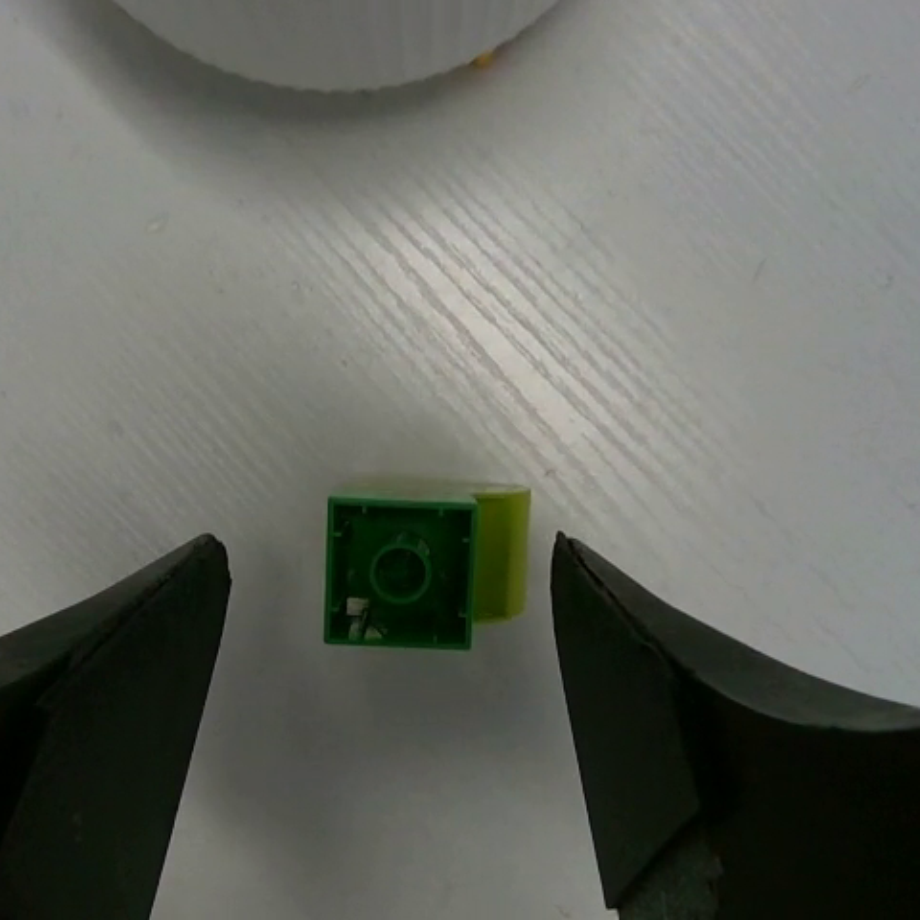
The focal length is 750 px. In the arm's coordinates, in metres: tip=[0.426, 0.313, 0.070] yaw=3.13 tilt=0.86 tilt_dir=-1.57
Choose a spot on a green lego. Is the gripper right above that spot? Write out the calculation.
Green lego: at (426, 556)
Where the gripper would land: (391, 547)
Error right in the picture ≈ 0.008 m
Error up in the picture ≈ -0.001 m
Picture right, in the arm's axes = (cos(yaw), sin(yaw)) = (cos(3.13), sin(3.13)) = (-1.000, 0.012)
Picture up, in the arm's axes = (-sin(yaw), cos(yaw)) = (-0.012, -1.000)
Move = error right * picture right + error up * picture up = 0.008 * (-1.000, 0.012) + (-0.001) * (-0.012, -1.000) = (-0.008, 0.001) m
Goal = tip + move = (0.426, 0.313) + (-0.008, 0.001) = (0.418, 0.314) m
Distance to move = sqrt((-0.008)^2 + 0.001^2) = 0.008 m
Lined up (within 0.02 m)? 0.008 < 0.02, so yes
